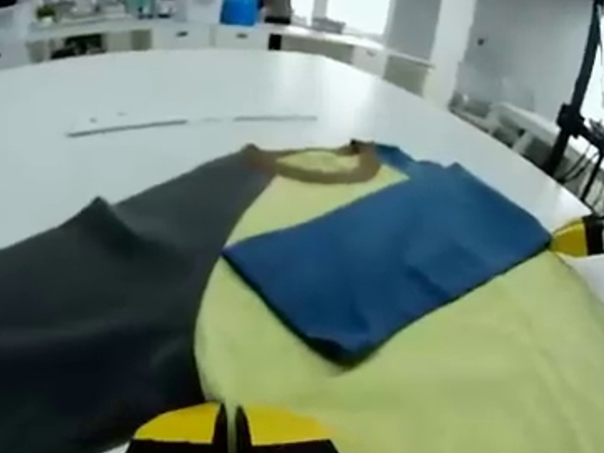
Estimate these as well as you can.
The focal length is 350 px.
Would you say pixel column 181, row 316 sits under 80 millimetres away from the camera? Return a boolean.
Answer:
False
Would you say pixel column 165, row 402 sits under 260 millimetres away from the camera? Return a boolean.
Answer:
True
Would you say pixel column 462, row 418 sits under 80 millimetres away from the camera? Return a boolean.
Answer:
False
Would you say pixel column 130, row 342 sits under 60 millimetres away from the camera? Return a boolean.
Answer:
False
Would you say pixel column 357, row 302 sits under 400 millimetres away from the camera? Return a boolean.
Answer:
True
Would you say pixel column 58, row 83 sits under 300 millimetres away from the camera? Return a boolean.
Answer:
False
